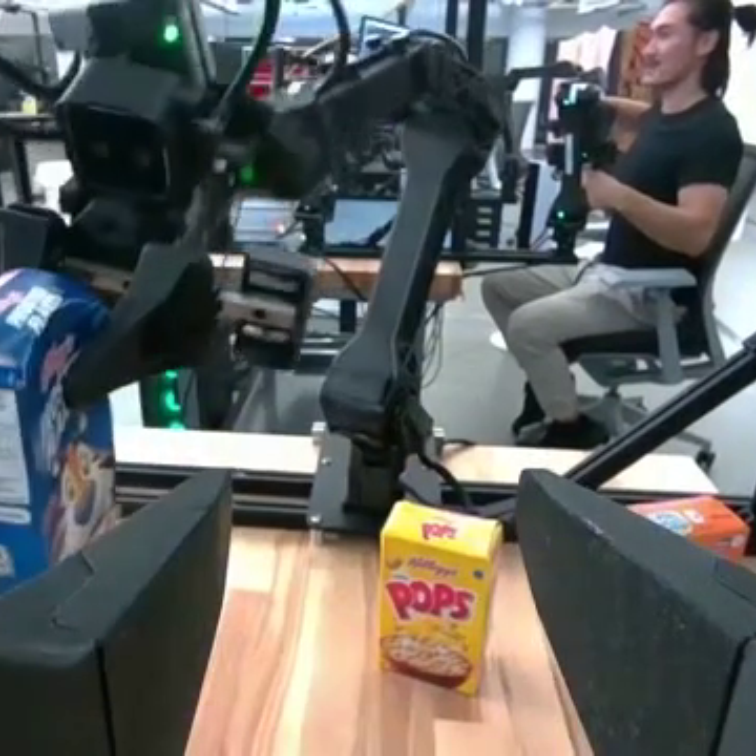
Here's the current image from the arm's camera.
What's the depth of the orange box at x=698, y=517 in this frame?

The orange box at x=698, y=517 sits 0.459 m from the camera.

What's the depth of the blue cereal box at x=11, y=452 in this frame?

The blue cereal box at x=11, y=452 sits 0.210 m from the camera.

What's the depth of the yellow box at x=439, y=544 in this frame?

The yellow box at x=439, y=544 sits 0.441 m from the camera.

In the real world, how wide is the yellow box at x=439, y=544?

A grasp on the yellow box at x=439, y=544 requires a jaw opening of about 0.072 m.

